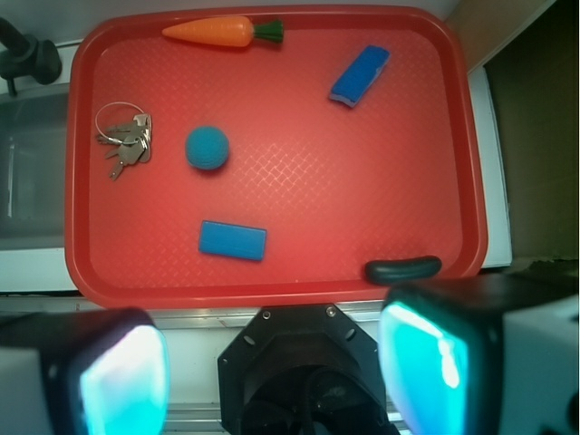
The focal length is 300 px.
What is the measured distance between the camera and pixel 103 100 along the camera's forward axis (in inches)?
11.78

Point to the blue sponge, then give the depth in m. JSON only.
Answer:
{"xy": [360, 75], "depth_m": 0.287}

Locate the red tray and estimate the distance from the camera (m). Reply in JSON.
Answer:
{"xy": [273, 290], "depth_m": 0.276}

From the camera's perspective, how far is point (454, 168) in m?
0.296

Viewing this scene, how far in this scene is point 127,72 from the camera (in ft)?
0.991

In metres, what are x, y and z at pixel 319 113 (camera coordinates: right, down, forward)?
(0.044, -0.109, 0.300)

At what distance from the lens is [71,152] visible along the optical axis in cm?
28.2

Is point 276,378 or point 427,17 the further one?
point 427,17

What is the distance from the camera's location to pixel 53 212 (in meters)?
0.290

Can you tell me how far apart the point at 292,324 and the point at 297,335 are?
0.040ft

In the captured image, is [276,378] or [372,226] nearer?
[276,378]

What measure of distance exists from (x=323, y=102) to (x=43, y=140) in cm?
29.5

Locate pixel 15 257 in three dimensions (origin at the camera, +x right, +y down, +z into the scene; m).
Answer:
(-0.267, 0.037, 0.286)

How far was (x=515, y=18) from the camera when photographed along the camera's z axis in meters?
0.218

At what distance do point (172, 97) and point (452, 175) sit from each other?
296 millimetres

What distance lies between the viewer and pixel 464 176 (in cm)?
28.8

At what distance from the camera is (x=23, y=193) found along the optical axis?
291mm

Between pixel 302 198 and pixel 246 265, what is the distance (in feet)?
0.275
